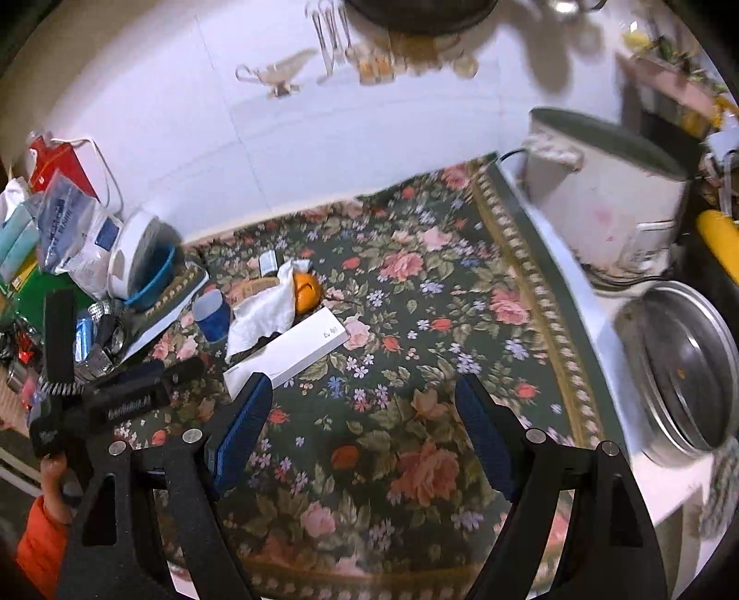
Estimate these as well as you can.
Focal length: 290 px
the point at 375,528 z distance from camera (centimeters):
18.1
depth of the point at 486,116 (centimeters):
33.7
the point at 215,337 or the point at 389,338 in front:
point at 389,338
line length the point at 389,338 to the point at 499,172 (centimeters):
28.6
